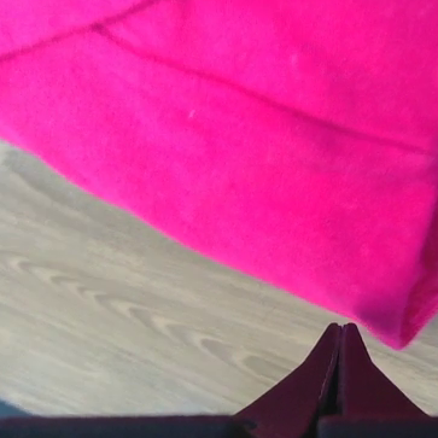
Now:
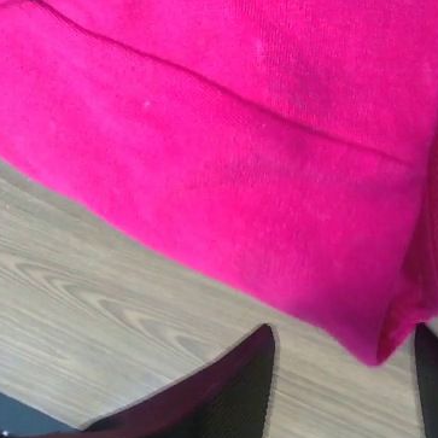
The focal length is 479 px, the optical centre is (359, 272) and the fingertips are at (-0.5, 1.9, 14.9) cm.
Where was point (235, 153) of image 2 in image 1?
[272, 154]
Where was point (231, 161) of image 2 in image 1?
[267, 161]
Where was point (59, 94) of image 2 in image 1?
[112, 110]
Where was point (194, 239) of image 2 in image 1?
[231, 235]
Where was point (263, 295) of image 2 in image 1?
[295, 285]
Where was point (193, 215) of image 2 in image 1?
[231, 213]
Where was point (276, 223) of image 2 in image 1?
[308, 215]
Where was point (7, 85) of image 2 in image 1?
[66, 104]
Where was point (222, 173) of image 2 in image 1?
[259, 172]
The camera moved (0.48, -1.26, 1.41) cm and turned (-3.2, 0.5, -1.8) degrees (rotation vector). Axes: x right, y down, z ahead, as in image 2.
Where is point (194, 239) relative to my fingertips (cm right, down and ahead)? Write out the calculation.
Match in image 1: (231, 235)
Lens distortion: small
Without the rotation = (231, 235) rotated by (3.2, -0.5, 1.8) degrees = (227, 204)
Shift in y = 204 − 239 = -35 px
Pixels from centre = 204 − 272 = -68 px
Depth = (focal length × move down − pixels from centre × move ahead) / shift = (479 × (-1.26) − (-68) × 1.41) / (-35) = (-603.54 − (-95.88)) / (-35) = -507.66 / (-35) = 14.5 cm
Right of the camera = (x − centre x) × depth / focal length = (194 − 359) × 14.5 / 479 = -5.0 cm
Down from the camera = (y − centre y) × depth / focal length = (239 − 272) × 14.5 / 479 = -1.0 cm
From the fingertips = (right, down, depth) − fingertips = (-5.0, -1.0, 14.5) − (-0.5, 1.9, 14.9) = (-4.5, -2.9, -0.4) cm
Between the fingers? no
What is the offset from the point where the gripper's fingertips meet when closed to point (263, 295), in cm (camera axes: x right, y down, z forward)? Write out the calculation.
Match in image 1: (295, 285)
Lens distortion: small
Without the rotation = (295, 285) rotated by (3.2, -0.5, 1.8) degrees = (291, 256)
Shift in y = 256 − 295 = -39 px
Pixels from centre = 256 − 272 = -16 px
Depth = (focal length × move down − pixels from centre × move ahead) / shift = (479 × (-1.26) − (-16) × 1.41) / (-39) = (-603.54 − (-22.56)) / (-39) = -580.98 / (-39) = 14.9 cm
Right of the camera = (x − centre x) × depth / focal length = (263 − 359) × 14.9 / 479 = -3.0 cm
Down from the camera = (y − centre y) × depth / focal length = (295 − 272) × 14.9 / 479 = 0.7 cm
From the fingertips = (right, down, depth) − fingertips = (-3.0, 0.7, 14.9) − (-0.5, 1.9, 14.9) = (-2.5, -1.2, 0.0) cm
Between the fingers? maybe
